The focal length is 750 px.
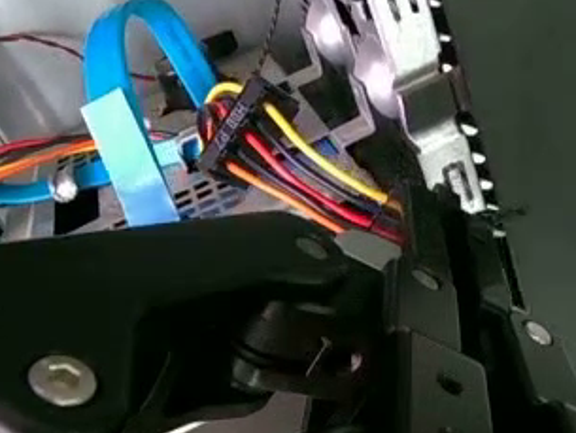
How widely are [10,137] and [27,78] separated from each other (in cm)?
2.5

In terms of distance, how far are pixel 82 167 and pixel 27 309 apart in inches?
7.12

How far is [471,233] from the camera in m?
0.14

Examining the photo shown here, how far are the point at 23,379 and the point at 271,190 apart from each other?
0.10 metres

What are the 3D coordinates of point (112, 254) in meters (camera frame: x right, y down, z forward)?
(-0.021, 0.005, 0.093)

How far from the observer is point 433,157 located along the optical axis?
0.554 feet

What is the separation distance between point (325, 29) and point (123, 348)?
7.51 inches

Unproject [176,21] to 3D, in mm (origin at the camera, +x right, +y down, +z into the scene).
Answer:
(-27, -47, 193)

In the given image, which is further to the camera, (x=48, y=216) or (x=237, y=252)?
(x=48, y=216)

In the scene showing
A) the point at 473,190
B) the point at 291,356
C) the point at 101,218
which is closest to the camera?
the point at 291,356

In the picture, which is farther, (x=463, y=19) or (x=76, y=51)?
(x=76, y=51)

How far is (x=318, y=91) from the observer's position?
26.8 cm

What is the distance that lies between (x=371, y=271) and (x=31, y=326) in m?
0.07

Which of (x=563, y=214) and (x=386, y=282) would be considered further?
(x=563, y=214)

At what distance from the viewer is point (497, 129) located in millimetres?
164

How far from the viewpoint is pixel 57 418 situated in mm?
68

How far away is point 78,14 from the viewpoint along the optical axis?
0.30 metres

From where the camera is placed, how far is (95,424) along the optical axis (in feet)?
0.23

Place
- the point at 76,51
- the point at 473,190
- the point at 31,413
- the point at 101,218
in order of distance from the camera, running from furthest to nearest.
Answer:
the point at 76,51
the point at 101,218
the point at 473,190
the point at 31,413

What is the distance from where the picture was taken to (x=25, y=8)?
29.7 cm

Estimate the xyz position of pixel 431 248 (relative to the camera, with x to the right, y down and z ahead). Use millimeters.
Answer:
(26, 6, 131)

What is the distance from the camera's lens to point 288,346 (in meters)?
0.11

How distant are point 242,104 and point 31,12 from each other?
0.17 metres
